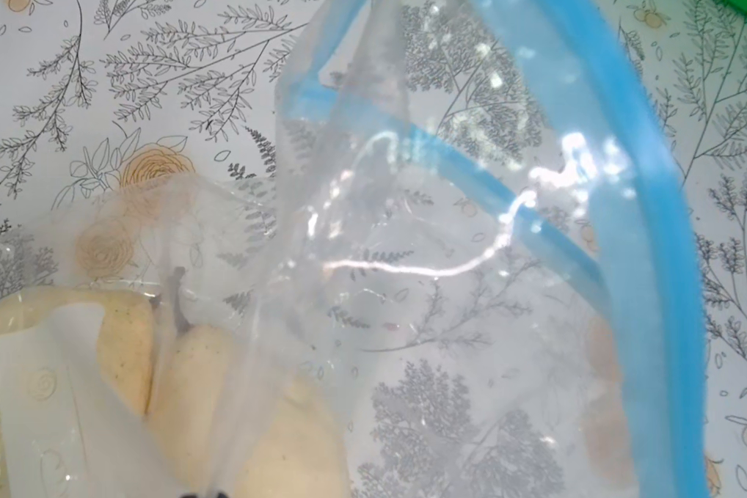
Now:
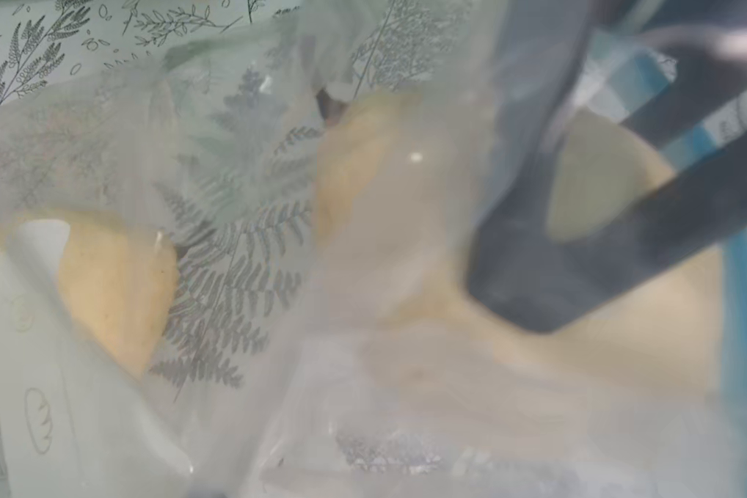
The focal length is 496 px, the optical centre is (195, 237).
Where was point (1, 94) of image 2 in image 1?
[124, 6]
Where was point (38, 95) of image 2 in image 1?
[160, 18]
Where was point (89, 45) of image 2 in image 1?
out of view
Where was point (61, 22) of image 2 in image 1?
out of view
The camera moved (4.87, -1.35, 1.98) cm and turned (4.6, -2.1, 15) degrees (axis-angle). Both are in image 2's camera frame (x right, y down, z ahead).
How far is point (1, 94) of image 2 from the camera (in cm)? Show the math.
In image 1: (124, 6)
Lens distortion: small, but non-square pixels can throw off triangulation
Estimated depth ≈ 26.8 cm
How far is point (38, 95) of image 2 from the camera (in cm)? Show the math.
In image 1: (160, 18)
Lens distortion: small, but non-square pixels can throw off triangulation
Estimated depth ≈ 26.6 cm
